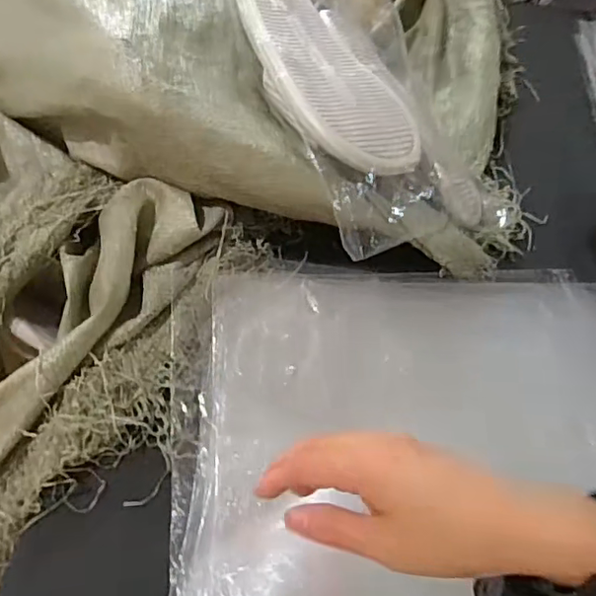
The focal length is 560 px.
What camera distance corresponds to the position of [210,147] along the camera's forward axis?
1.515 feet

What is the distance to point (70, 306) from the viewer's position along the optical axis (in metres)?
0.51

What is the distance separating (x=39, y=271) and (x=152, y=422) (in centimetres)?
21.3

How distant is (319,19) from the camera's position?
605 millimetres

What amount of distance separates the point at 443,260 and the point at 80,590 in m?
0.41

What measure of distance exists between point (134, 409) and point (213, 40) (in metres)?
0.36

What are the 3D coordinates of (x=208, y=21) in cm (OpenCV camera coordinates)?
(-9.0, -27.1, 54.3)

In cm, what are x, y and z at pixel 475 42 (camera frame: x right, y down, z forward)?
(22.6, -33.5, 77.5)

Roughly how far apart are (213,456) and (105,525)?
0.10 metres

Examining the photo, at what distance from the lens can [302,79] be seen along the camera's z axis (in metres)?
0.51

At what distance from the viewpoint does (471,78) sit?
753mm

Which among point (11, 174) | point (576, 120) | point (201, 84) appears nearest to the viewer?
point (201, 84)

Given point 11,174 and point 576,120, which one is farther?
point 576,120

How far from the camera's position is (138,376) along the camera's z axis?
1.495ft

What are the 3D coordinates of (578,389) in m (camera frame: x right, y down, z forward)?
(0.231, 0.077, 0.504)

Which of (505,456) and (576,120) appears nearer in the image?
(505,456)

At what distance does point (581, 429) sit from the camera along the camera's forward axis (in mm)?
492

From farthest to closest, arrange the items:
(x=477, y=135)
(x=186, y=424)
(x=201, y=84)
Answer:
(x=477, y=135) → (x=201, y=84) → (x=186, y=424)

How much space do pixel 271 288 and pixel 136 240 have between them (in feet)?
0.43

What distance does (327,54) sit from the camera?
1.814 feet

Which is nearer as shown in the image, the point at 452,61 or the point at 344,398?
the point at 344,398

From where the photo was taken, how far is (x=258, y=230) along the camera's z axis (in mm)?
569

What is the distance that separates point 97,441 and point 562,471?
36.9 cm
